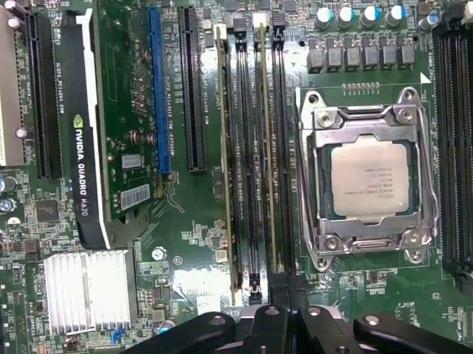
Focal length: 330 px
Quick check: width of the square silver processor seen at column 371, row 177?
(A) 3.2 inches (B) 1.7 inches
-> (B)
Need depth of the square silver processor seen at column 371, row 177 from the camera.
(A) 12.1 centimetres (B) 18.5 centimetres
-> (B)
